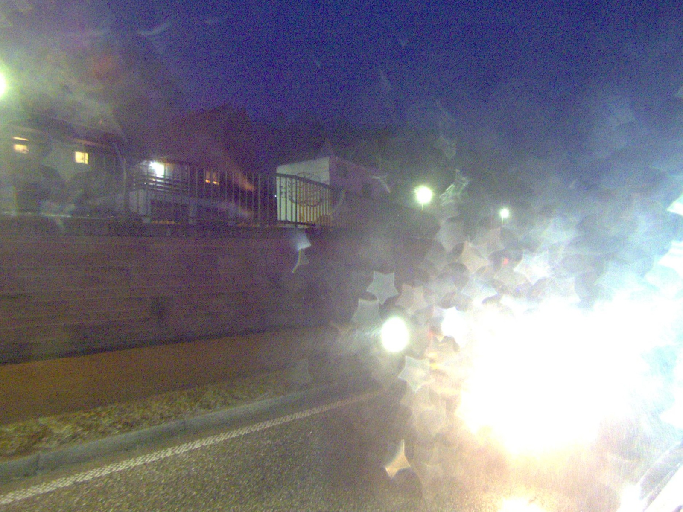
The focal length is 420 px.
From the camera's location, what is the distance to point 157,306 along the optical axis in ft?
20.7

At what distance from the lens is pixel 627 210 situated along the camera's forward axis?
24.6 meters

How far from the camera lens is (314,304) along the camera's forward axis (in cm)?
844

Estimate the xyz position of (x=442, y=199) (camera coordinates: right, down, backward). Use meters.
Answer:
(15.15, -8.21, -64.20)

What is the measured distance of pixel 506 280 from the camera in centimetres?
556

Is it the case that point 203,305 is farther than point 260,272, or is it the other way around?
point 260,272

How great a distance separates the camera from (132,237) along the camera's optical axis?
6.16m

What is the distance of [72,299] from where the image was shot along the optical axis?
5634 millimetres

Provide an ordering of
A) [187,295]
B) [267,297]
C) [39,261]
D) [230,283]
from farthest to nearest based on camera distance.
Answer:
[267,297], [230,283], [187,295], [39,261]

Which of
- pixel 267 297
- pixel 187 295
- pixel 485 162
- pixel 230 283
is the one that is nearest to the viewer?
pixel 187 295

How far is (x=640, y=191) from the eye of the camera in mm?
24173

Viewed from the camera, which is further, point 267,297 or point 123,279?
point 267,297

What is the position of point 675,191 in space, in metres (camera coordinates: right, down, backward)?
(42.92, -7.95, -55.67)

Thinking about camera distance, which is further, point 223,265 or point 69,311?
point 223,265

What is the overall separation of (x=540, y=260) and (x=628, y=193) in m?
23.9

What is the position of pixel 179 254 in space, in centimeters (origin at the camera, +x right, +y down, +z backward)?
(-254, -2, -659)

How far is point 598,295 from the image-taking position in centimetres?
366

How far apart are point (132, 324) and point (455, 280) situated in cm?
458

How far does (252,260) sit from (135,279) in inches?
77.0

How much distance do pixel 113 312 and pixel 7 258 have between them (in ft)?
4.67

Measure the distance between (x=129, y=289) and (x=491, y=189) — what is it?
35.2m

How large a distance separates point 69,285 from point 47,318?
0.48m

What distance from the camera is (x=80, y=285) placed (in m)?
5.71
